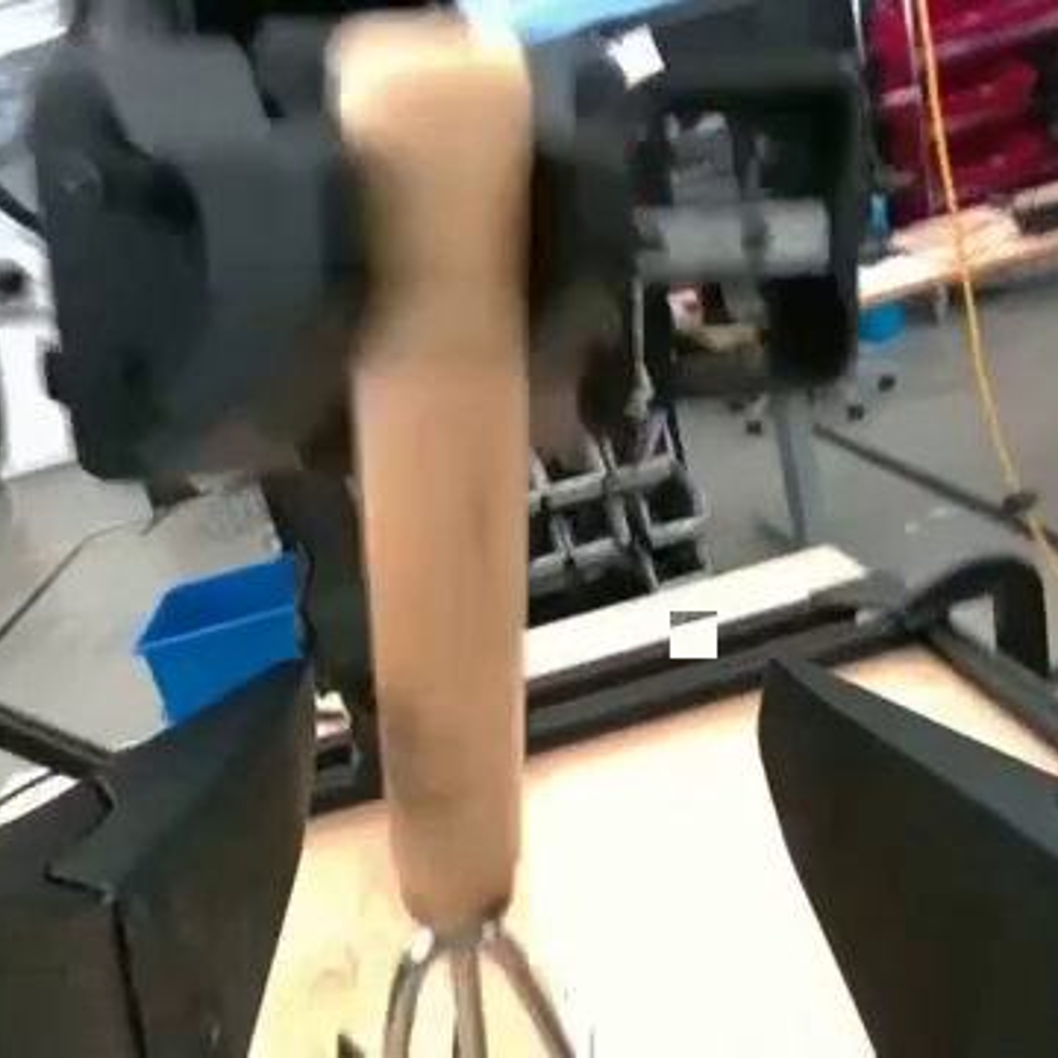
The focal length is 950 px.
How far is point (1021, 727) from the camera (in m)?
0.538
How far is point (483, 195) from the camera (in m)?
0.083
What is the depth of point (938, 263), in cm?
219.9
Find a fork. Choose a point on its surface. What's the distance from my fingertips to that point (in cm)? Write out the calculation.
Where the fingertips would meet: at (531, 696), depth: about 10.9 cm
Fork: at (436, 468), depth: about 9.1 cm
Ahead = object depth - fingertip depth = 9.1 - 10.9 = -1.8 cm
Right of the fingertips: about -1.1 cm
Down from the fingertips: about -2.5 cm
Distance = sqrt(ahead^2 + right^2 + down^2) = sqrt((-1.8)^2 + (-1.1)^2 + (-2.5)^2) = 3.3 cm
